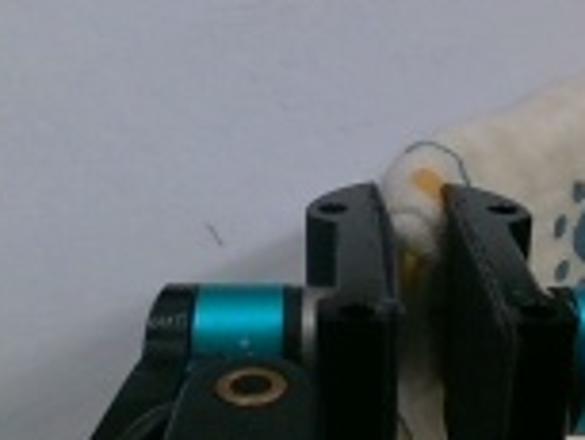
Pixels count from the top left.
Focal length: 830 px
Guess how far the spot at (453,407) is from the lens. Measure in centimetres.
About 9.5 cm.
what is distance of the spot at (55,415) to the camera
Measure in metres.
About 0.138 m.
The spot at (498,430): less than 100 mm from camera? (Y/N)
Y.
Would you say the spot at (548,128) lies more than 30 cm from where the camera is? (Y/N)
N.
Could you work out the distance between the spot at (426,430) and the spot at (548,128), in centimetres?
About 7.2 cm.
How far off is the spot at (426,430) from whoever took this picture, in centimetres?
About 10.2 cm.
